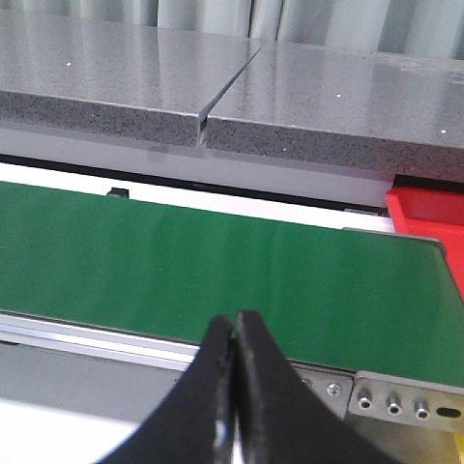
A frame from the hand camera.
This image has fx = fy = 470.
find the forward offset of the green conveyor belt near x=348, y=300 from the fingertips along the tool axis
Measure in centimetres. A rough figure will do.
17 centimetres or so.

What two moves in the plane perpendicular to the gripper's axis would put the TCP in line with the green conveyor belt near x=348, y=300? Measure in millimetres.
Shift 69 millimetres to the right and 81 millimetres down.

